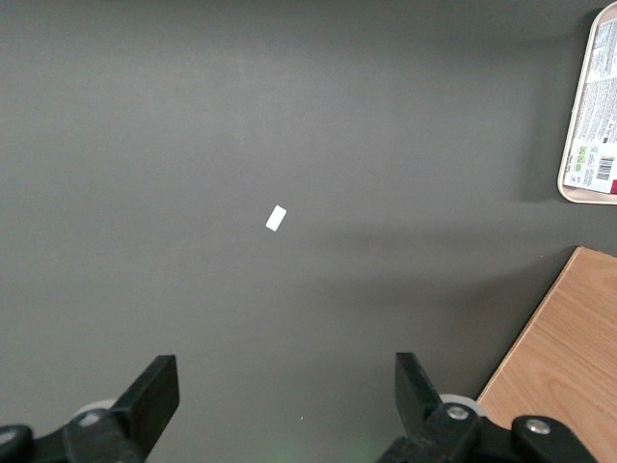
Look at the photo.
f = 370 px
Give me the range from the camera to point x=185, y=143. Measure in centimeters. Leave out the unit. 53.3
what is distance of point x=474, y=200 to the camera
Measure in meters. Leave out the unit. 0.553
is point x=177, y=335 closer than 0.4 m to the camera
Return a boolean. false
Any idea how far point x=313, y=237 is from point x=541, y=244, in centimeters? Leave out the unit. 35.0
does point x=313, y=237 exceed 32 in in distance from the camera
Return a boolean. false
